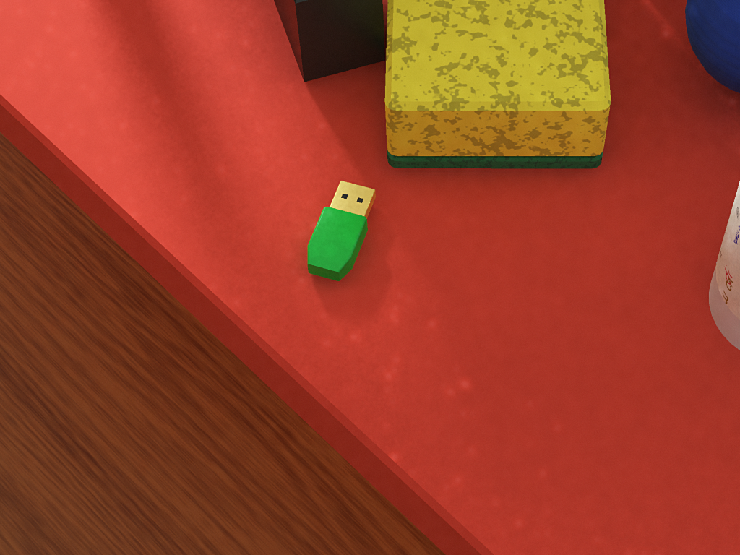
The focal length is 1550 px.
<question>Give me the range from the camera to the surface at (194, 186). Report lengths in millimetres. Just the number.</question>
<answer>513</answer>
<question>How much distance separates the camera from the plug at (340, 232), in millimetres? Just the number.</question>
<answer>491</answer>
<question>How far is it from the surface at (346, 199) over to the plug at (340, 232), in millimetres? Just the number.</question>
<answer>14</answer>
<question>Work out how far the surface at (517, 127) is from the camera's viewpoint. Report lengths in millimetres. Just the number.</question>
<answer>491</answer>
<question>Give the depth of the surface at (325, 24) relative to the camera. Report lengths in millimetres. Just the number.</question>
<answer>511</answer>
<question>How far is the surface at (358, 209) from where the picture was taken, in millimetres? Just the number.</question>
<answer>498</answer>
